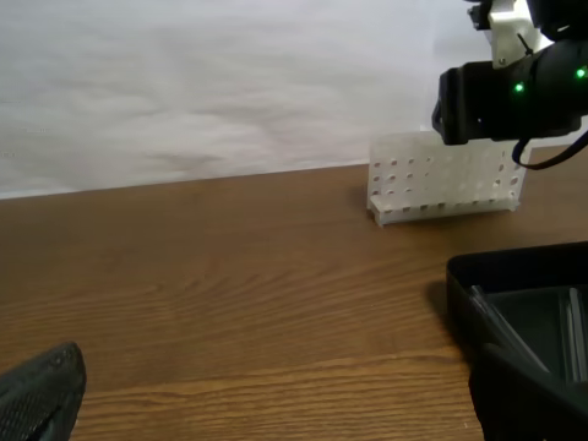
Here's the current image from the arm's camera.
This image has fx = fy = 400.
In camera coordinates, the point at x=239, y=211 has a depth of 53 cm.
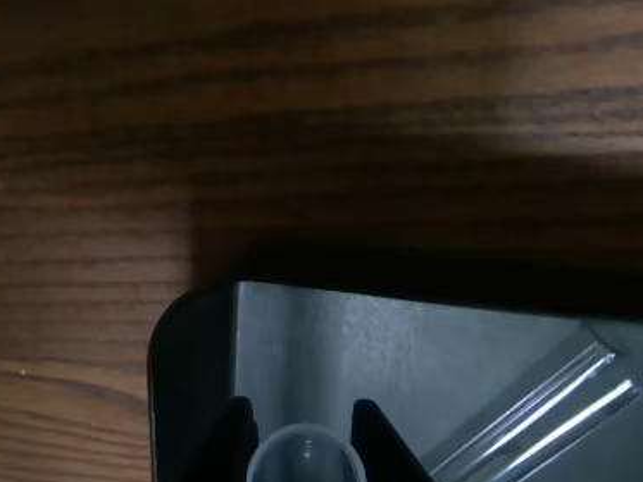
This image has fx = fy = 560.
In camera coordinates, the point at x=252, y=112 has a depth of 14 cm.
